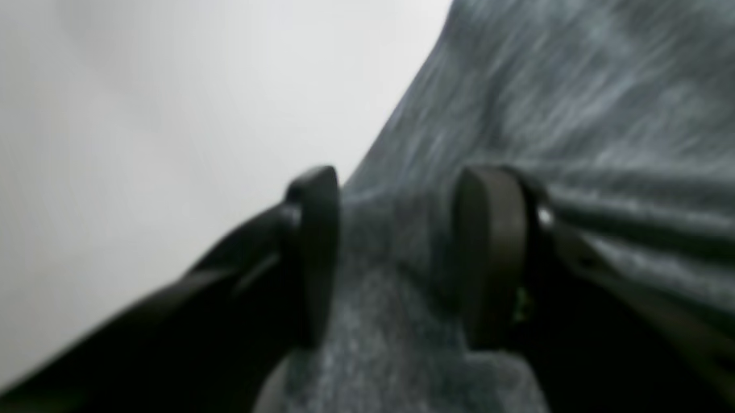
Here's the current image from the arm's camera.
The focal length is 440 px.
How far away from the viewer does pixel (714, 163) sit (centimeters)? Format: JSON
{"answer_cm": 12.3}
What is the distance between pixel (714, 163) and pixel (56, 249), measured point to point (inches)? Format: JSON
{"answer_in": 8.9}
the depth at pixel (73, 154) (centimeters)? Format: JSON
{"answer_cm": 17.8}
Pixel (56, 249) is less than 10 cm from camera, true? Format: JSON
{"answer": false}
